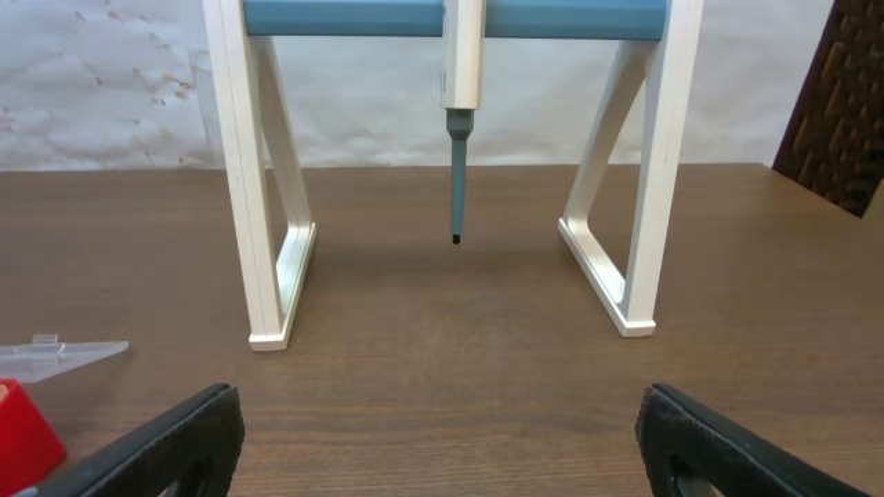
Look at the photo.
(1) Looking at the gripper, is the red tip box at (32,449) off to its left or its right?
Solution: Left.
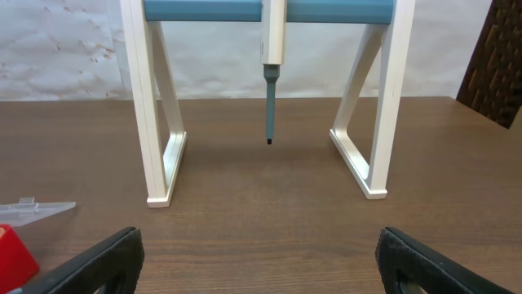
(2) Looking at the gripper, is the red tip box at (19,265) off to its left or its right?
Solution: Left.
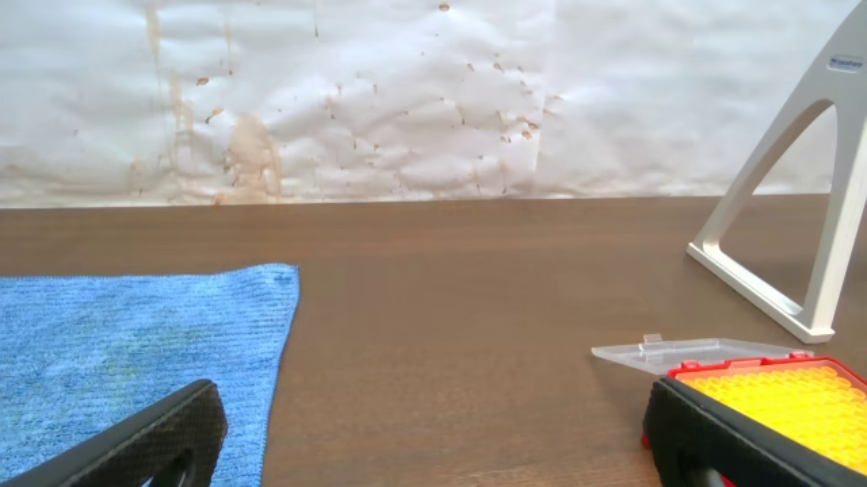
(3) Looking at the gripper, is the blue cloth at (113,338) off to its left or its right?
Solution: Left.
